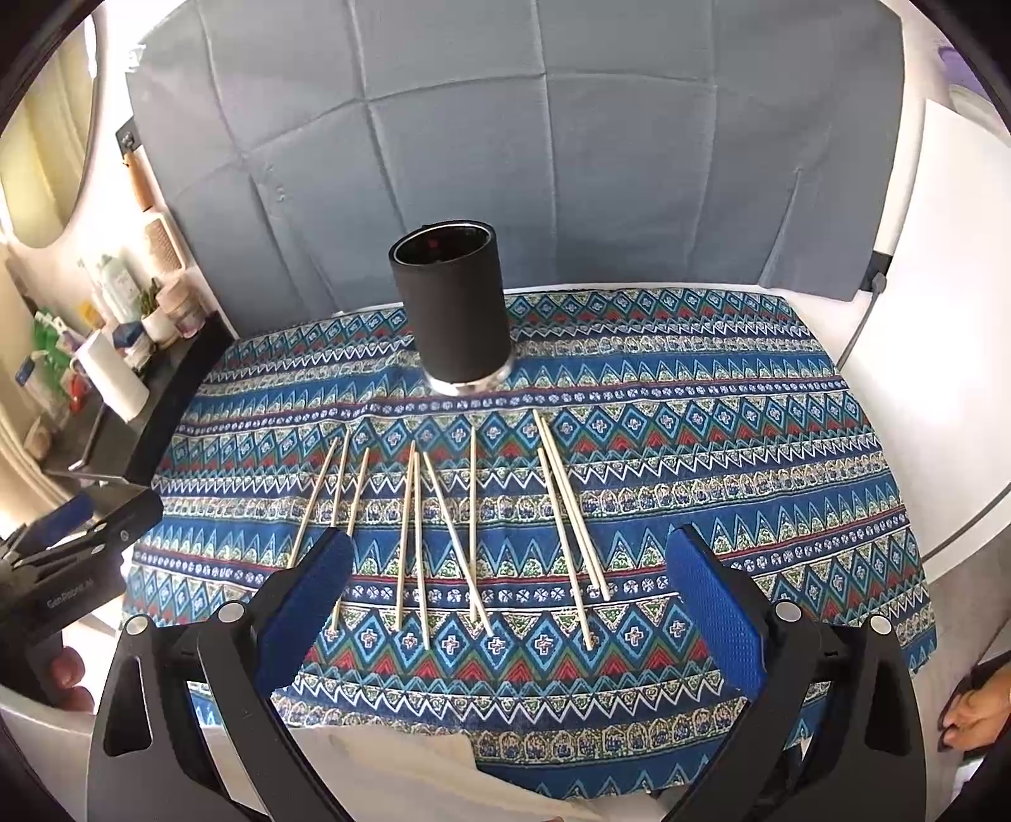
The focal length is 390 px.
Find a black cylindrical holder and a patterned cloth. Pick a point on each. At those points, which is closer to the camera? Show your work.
Black cylindrical holder: at (447, 272), depth ≈ 32.9 cm
Patterned cloth: at (703, 409), depth ≈ 39.3 cm
Depths: 32.9 < 39.3
Closer to the camera: black cylindrical holder
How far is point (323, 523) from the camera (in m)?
0.354
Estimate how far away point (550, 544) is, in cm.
32.4
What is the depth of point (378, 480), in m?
0.381
